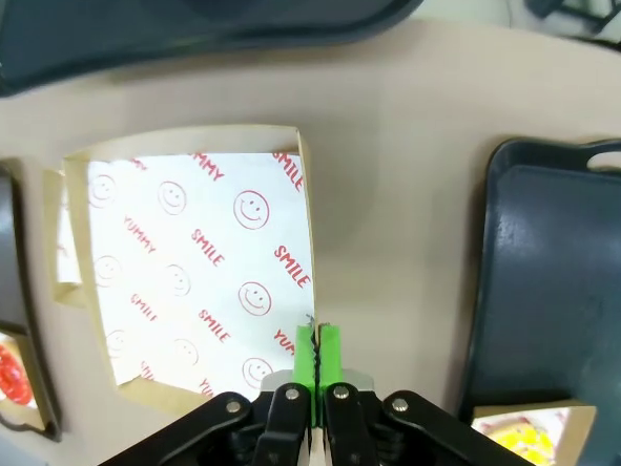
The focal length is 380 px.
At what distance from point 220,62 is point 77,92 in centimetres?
17.0

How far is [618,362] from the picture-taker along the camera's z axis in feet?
0.91

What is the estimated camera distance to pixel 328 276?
1.041ft

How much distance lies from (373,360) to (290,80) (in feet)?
0.83

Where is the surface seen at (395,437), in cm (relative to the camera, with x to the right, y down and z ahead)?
(2.3, 5.5, 9.0)

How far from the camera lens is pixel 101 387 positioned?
0.39m

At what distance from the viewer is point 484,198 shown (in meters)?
0.26

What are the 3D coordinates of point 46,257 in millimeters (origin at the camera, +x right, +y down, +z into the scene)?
(-285, 24, 343)

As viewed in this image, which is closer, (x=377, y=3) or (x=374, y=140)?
(x=377, y=3)

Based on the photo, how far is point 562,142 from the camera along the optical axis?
246mm

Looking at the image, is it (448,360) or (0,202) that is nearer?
(448,360)

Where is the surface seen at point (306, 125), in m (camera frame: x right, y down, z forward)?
(-0.003, -0.087, 0.301)

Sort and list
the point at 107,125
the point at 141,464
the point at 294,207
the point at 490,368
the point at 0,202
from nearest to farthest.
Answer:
the point at 141,464 < the point at 294,207 < the point at 490,368 < the point at 107,125 < the point at 0,202

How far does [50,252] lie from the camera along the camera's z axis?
34.7cm

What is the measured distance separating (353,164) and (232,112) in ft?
0.36

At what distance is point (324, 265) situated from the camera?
31.6cm

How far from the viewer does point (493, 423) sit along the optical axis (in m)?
0.28

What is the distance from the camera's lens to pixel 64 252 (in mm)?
348

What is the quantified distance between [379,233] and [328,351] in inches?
7.49

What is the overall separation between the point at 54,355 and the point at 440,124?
1.668 ft

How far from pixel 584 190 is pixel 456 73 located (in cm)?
14.9

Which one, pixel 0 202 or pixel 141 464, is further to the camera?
pixel 0 202

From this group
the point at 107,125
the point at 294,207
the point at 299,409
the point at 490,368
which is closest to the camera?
the point at 299,409
